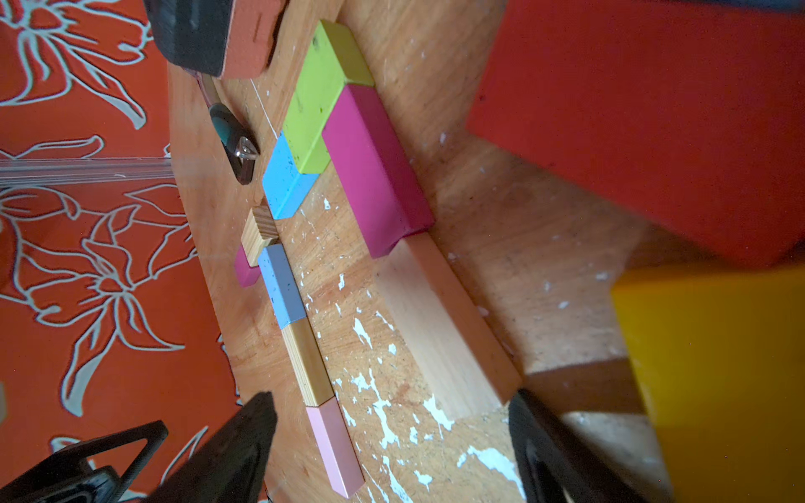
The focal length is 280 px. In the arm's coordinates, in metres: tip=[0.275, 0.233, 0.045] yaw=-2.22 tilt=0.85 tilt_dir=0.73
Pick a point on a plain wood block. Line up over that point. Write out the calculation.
Plain wood block: pixel (435, 331)
Where the gripper would land: (433, 377)
Error right in the image ≈ 0.000 m
Error up in the image ≈ 0.019 m
Image right, in the arm's axes = (cos(yaw), sin(yaw)) = (cos(-2.22), sin(-2.22)) = (-0.605, -0.797)
Image up, in the arm's axes = (-sin(yaw), cos(yaw)) = (0.797, -0.605)
Move = error right · image right + error up · image up = 0.000 · (-0.605, -0.797) + 0.019 · (0.797, -0.605) = (0.015, -0.011) m
Target = tip + move = (0.275, 0.233) + (0.015, -0.011) = (0.290, 0.222) m
Length of the move = √(0.015² + (-0.011)²) = 0.019 m
Lined up before the move (within 0.02 m)? 0.019 < 0.02, so yes
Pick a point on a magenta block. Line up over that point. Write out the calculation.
Magenta block: pixel (374, 169)
Where the gripper would land: (433, 377)
Error right in the image ≈ -0.032 m
Error up in the image ≈ 0.070 m
Image right, in the arm's axes = (cos(yaw), sin(yaw)) = (cos(-2.22), sin(-2.22)) = (-0.605, -0.797)
Image up, in the arm's axes = (-sin(yaw), cos(yaw)) = (0.797, -0.605)
Move = error right · image right + error up · image up = -0.032 · (-0.605, -0.797) + 0.070 · (0.797, -0.605) = (0.075, -0.017) m
Target = tip + move = (0.275, 0.233) + (0.075, -0.017) = (0.350, 0.216) m
Length of the move = √(0.075² + (-0.017)²) = 0.077 m
Lined up before the move (within 0.02 m)? 0.077 ≥ 0.02, so no
